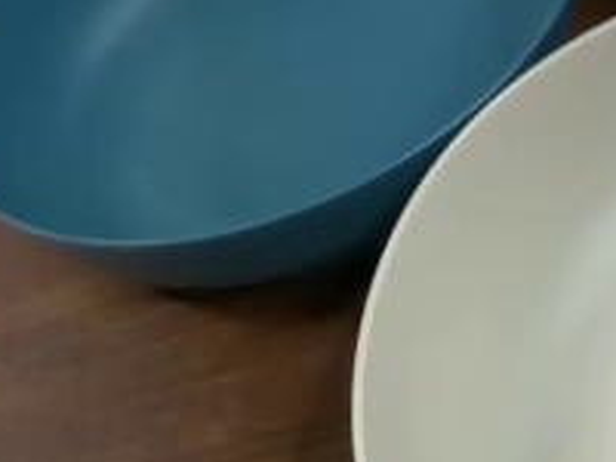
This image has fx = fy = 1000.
Which is nearer in depth, the spot at pixel [164, 386] or the spot at pixel [63, 100]? Answer: the spot at pixel [164, 386]
I want to know how far the spot at pixel [303, 35] is from the camera. Measure in centimeters. Round it. Answer: 34 cm
hey which is further back, the spot at pixel [7, 297] or the spot at pixel [340, 220] Answer: the spot at pixel [7, 297]
How far is the spot at pixel [186, 352] from me, looking through this camera in centimeters? Round it. Answer: 28 cm
Guess how far the spot at pixel [4, 127] is from the lens. Measure in centimeters. Round it. Answer: 32 cm
I need the actual distance from the spot at pixel [63, 100] to the spot at pixel [186, 352], not the on-screen one. Measure in centimeters. Round it. Answer: 11 cm
Any idea how far the spot at pixel [303, 35] is from the spot at pixel [4, 127] in centimeters? Round it. Answer: 10 cm
